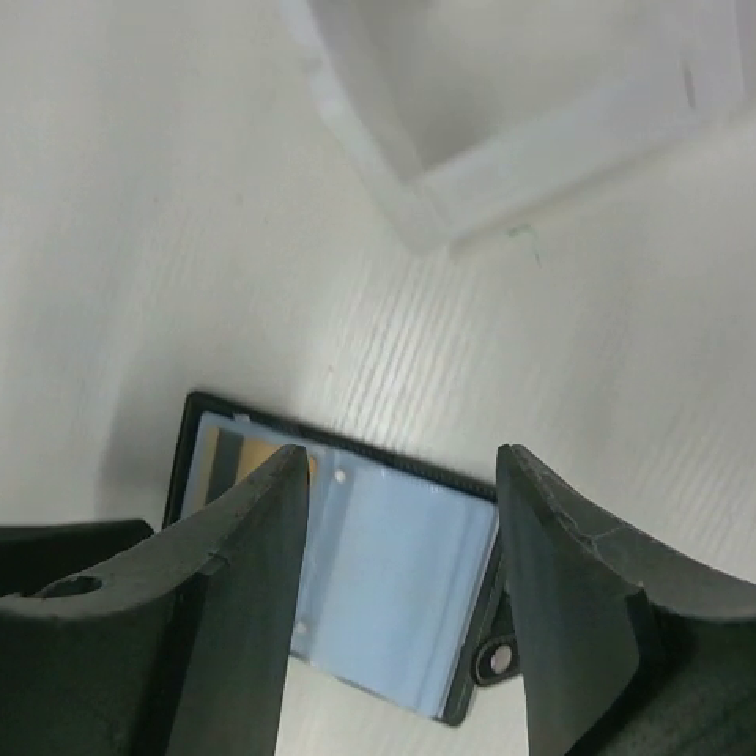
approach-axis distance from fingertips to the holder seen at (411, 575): 34 millimeters
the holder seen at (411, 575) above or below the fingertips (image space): below
